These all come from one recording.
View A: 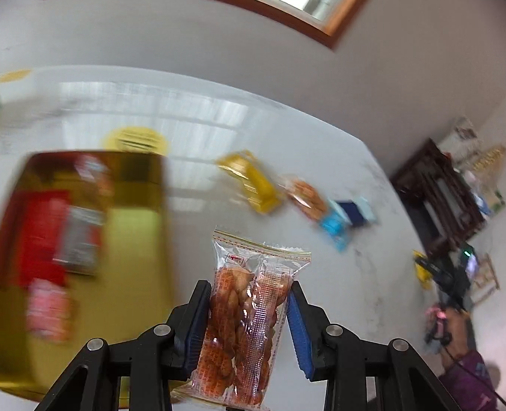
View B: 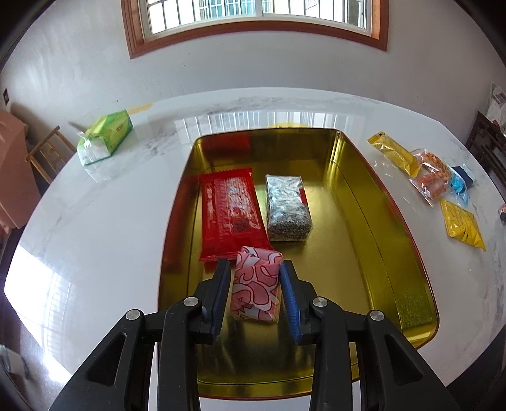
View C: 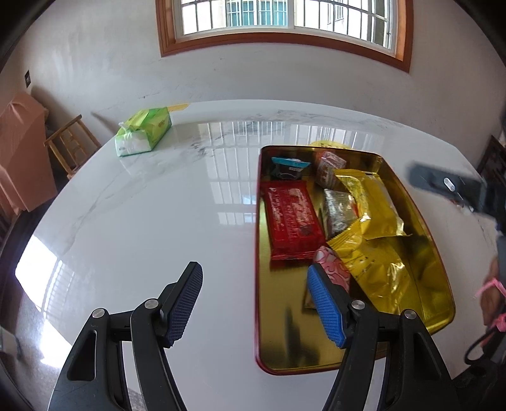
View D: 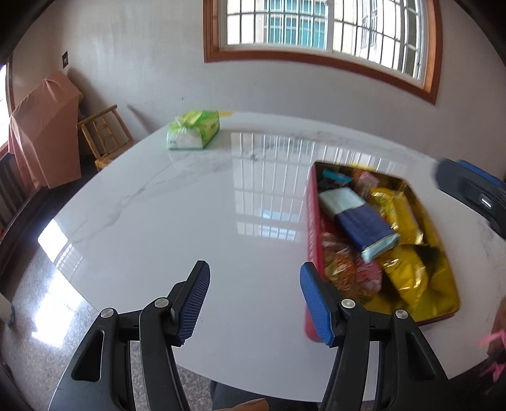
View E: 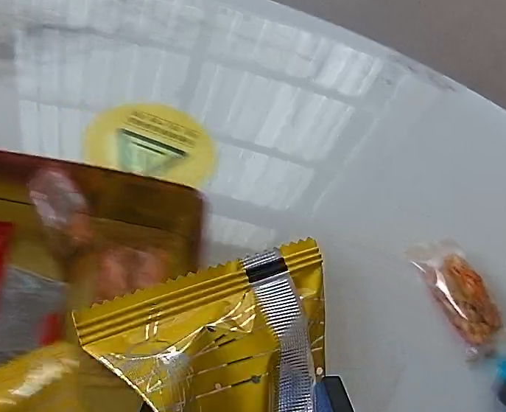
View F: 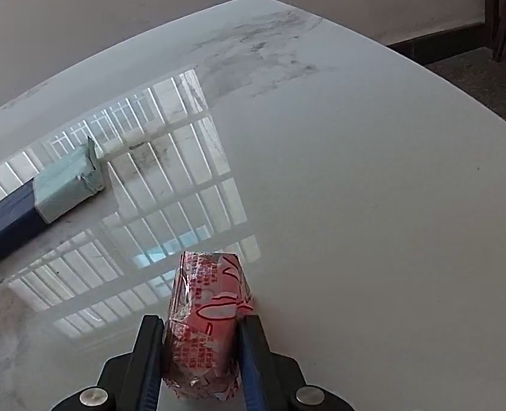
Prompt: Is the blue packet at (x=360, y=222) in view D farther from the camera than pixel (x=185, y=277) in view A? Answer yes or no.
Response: no

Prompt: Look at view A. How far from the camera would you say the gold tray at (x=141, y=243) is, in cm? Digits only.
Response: 22.0

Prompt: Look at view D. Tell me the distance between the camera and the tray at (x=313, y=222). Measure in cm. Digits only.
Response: 19.5

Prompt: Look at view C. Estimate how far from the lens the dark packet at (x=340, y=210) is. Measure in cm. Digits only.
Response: 18.7

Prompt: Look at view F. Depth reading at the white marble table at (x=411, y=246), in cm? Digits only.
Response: 14.7

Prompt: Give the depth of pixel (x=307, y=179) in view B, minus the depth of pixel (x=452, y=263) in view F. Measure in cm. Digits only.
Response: 8.7

